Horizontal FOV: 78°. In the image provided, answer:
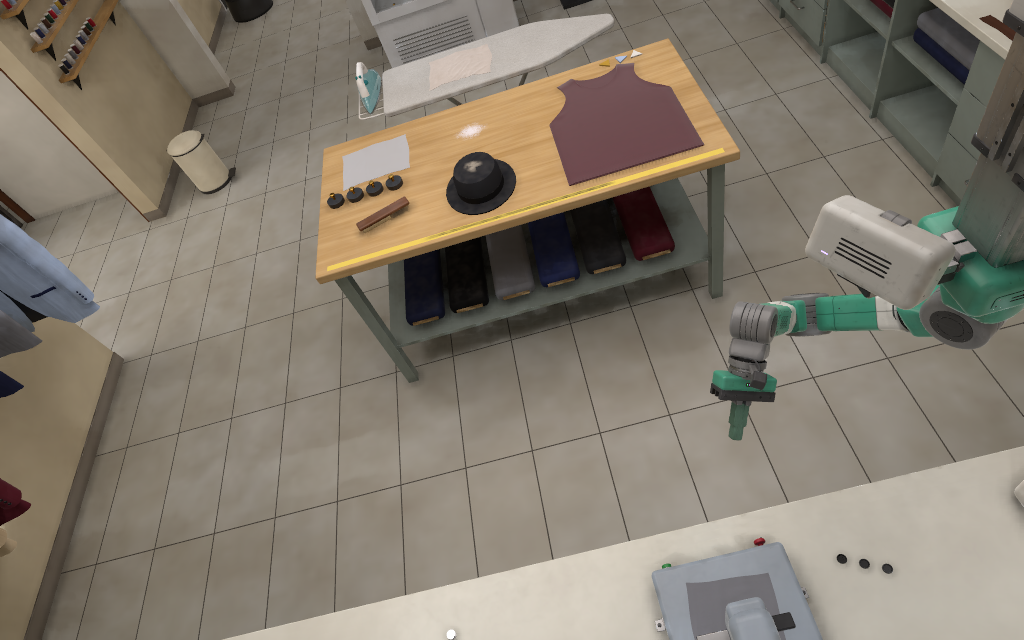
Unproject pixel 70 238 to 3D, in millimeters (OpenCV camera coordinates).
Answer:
(-3203, -591, 4582)

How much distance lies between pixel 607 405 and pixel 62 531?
2593 mm

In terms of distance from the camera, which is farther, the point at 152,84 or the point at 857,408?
the point at 152,84

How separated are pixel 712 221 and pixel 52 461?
320.6 centimetres

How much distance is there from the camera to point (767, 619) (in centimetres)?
112.7

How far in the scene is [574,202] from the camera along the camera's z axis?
226.1 cm

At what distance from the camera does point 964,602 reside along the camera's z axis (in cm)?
131.5

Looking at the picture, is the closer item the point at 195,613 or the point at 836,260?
the point at 836,260

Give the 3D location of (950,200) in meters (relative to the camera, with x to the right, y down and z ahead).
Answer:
(1.999, -0.545, 2.879)

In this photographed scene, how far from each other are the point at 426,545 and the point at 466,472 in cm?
33.1

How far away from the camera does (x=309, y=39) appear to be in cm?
555.9

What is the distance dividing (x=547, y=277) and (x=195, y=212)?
114.32 inches

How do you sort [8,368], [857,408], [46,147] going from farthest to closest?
[46,147], [8,368], [857,408]

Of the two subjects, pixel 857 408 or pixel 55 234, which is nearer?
pixel 857 408

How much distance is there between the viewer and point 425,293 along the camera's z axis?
2.882 meters

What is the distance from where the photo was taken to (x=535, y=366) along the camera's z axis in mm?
2906

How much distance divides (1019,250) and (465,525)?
6.799ft

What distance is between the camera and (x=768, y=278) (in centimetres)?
287.4

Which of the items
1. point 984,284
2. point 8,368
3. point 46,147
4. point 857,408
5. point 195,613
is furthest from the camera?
point 46,147

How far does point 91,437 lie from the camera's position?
10.700ft

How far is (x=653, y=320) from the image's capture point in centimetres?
289.4

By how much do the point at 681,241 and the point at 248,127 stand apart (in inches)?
145.15

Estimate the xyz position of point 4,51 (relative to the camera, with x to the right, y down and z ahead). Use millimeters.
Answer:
(-2776, -1469, 3454)
